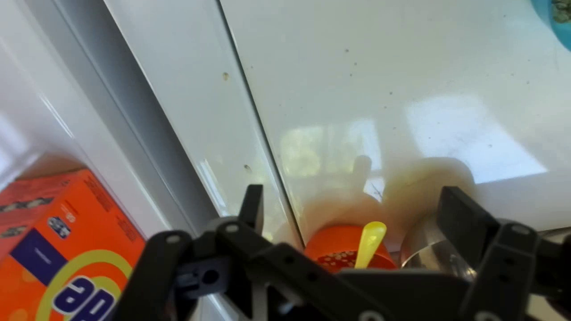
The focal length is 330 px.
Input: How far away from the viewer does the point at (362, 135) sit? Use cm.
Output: Around 31.9cm
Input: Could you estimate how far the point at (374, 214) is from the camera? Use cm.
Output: Around 38.3cm
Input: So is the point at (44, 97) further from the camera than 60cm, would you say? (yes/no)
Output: No
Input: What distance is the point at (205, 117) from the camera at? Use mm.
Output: Around 316mm
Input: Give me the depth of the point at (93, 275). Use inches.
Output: Around 13.4in
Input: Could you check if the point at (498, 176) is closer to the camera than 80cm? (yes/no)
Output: Yes
